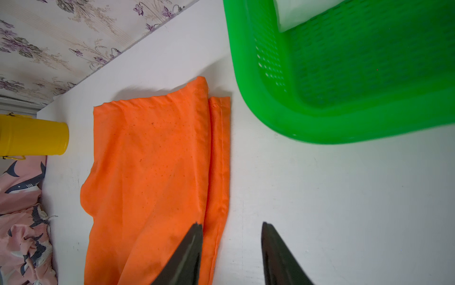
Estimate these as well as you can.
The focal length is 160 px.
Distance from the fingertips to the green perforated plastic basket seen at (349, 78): 189 millimeters.
